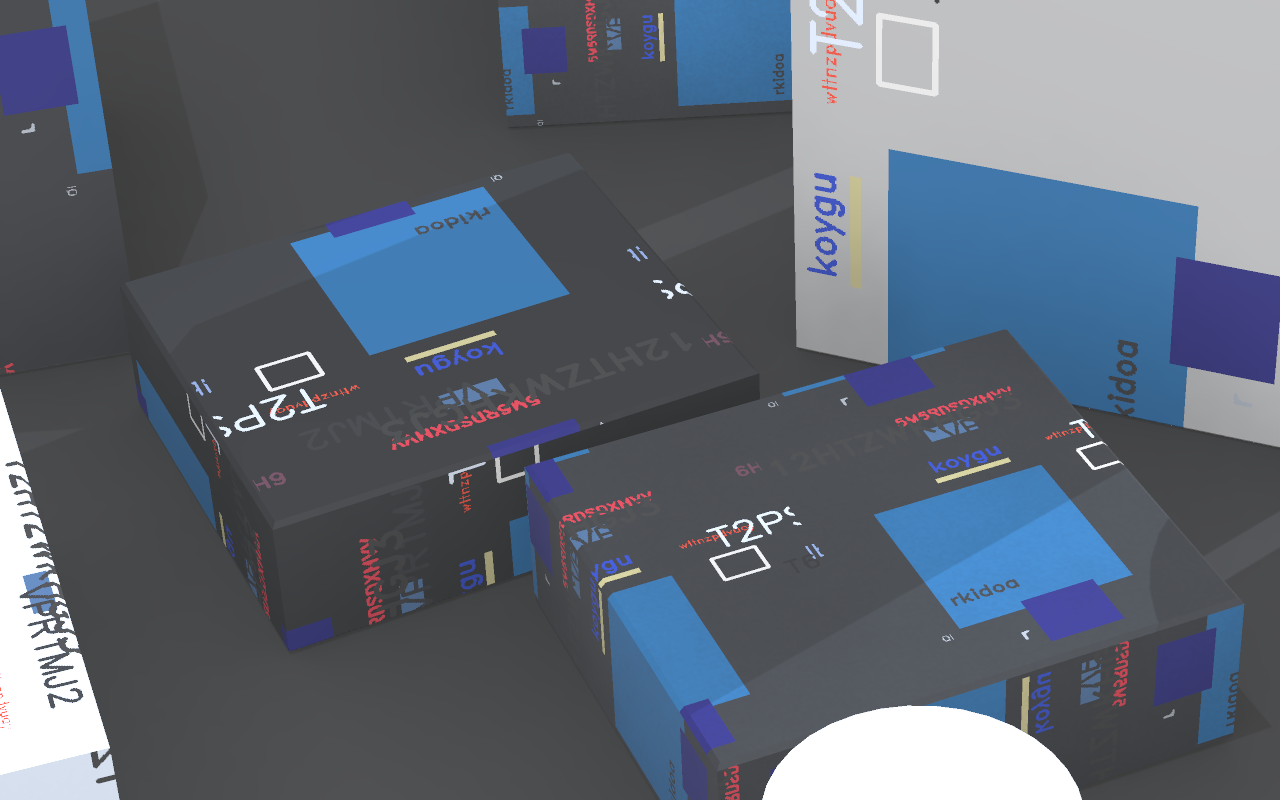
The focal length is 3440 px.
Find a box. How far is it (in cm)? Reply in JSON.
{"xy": [414, 385], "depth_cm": 55.1}
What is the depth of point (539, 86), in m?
0.653
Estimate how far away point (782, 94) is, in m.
0.656
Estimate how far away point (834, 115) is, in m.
0.566
